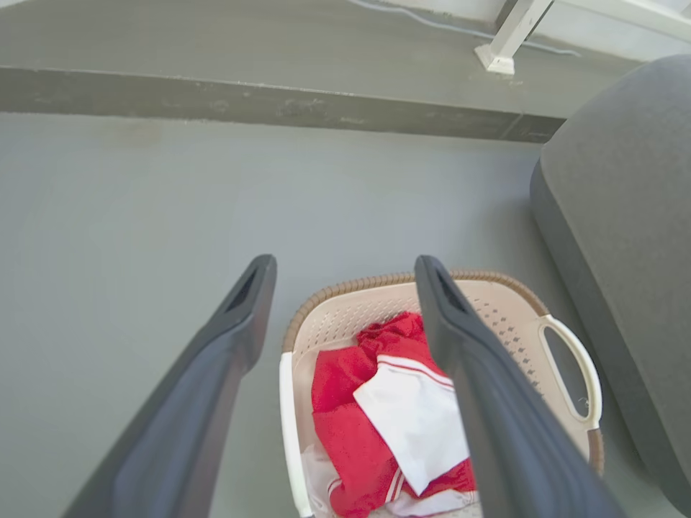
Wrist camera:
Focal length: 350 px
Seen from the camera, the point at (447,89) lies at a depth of 24.5 in.
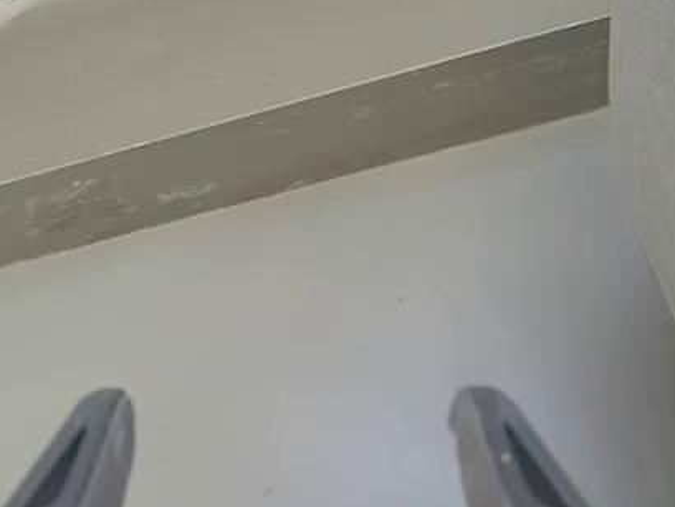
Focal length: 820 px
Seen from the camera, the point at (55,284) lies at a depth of 23.8 in.
